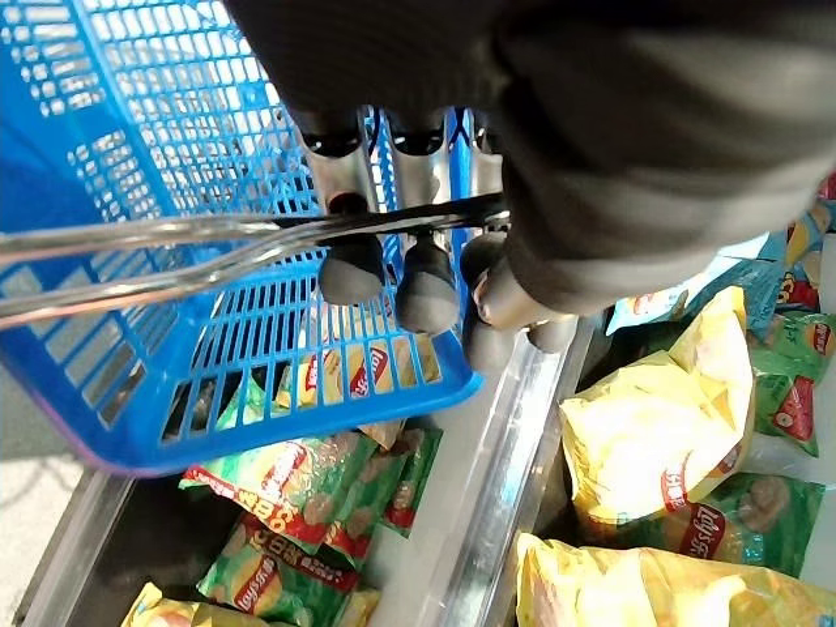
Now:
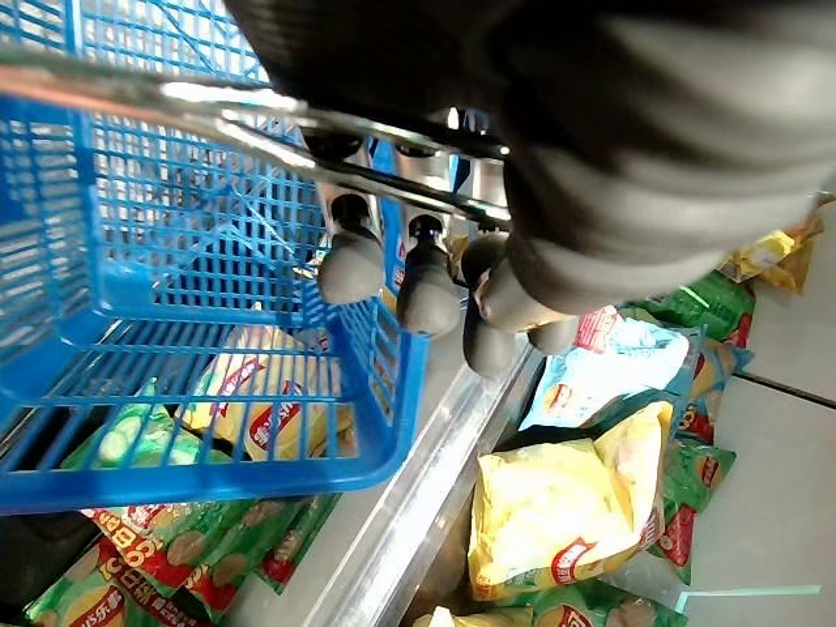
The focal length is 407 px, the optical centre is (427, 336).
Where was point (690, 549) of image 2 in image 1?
[812, 421]
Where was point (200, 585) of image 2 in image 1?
[338, 539]
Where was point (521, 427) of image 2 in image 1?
[609, 332]
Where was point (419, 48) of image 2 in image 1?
on the gripper
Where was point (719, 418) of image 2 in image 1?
[821, 281]
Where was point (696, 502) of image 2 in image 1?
[812, 372]
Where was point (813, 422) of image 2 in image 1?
out of view
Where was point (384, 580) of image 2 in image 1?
[510, 491]
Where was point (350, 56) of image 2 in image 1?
on the gripper
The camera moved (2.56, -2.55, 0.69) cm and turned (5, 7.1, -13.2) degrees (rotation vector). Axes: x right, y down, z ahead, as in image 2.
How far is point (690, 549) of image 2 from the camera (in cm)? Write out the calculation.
In image 1: (812, 421)
Lens distortion: small
Corrected for the turn = (812, 421) rotated by (-5, -7.1, 13.2) degrees = (706, 524)
Parallax in y = 524 - 549 = -25 px
Pixels from centre = 524 - 336 = 188 px
Depth = (focal length * move down - pixels from centre * move ahead) / parallax = (407 * (-2.55) - 188 * 0.69) / (-25) = (-1037.85 - 129.72) / (-25) = -1167.57 / (-25) = 46.7 cm
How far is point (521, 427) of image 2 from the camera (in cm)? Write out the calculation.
In image 1: (609, 332)
Lens distortion: small
Corrected for the turn = (609, 332) rotated by (-5, -7.1, 13.2) degrees = (545, 401)
Parallax in y = 401 - 427 = -26 px
Pixels from centre = 401 - 336 = 65 px
Depth = (focal length * move down - pixels from centre * move ahead) / parallax = (407 * (-2.55) - 65 * 0.69) / (-26) = (-1037.85 - 44.85) / (-26) = -1082.7 / (-26) = 41.6 cm
